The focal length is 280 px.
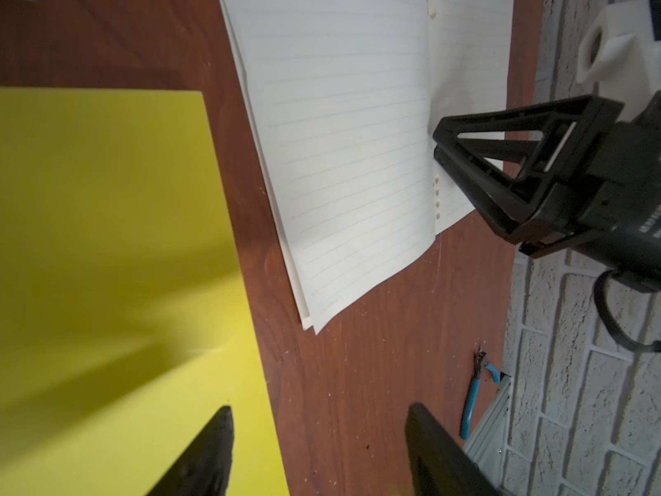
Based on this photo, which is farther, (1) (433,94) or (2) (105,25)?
(1) (433,94)

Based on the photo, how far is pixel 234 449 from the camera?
13.7 centimetres

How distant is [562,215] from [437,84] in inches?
4.87

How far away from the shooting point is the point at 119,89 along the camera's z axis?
0.292ft

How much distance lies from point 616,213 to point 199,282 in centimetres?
18.9

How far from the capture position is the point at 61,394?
0.09 m

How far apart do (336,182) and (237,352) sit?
0.321 ft

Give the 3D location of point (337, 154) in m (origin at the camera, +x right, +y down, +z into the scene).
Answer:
(0.004, -0.049, 0.156)

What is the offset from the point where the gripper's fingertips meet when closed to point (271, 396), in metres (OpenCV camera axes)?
(-0.031, 0.024, 0.056)

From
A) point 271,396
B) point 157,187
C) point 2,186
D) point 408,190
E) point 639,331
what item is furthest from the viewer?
point 639,331

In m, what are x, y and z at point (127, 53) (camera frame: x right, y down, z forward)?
(-0.066, -0.059, 0.089)

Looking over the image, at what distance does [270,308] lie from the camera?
0.14 metres

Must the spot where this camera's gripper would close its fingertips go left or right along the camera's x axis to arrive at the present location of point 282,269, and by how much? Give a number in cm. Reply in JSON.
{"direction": "left", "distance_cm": 2.3}

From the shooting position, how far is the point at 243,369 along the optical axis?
0.13 m

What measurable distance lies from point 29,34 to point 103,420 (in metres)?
0.12

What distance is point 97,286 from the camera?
9.0 centimetres

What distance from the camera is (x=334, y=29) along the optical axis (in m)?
0.14

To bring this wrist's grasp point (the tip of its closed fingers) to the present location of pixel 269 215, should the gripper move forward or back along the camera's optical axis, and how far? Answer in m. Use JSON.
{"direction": "forward", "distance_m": 0.039}

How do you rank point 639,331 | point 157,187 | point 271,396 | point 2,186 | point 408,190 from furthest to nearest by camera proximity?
1. point 639,331
2. point 408,190
3. point 271,396
4. point 157,187
5. point 2,186

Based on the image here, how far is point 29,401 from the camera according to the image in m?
0.08

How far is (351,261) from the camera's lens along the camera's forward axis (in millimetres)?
178

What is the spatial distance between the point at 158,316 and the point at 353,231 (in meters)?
0.11

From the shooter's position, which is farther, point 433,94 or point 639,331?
point 639,331

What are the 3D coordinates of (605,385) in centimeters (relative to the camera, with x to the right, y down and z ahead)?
(42.6, 19.9, 43.4)

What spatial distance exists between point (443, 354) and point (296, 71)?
28.9 cm

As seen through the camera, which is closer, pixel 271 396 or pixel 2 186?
pixel 2 186

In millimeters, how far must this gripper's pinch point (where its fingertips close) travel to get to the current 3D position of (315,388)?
86
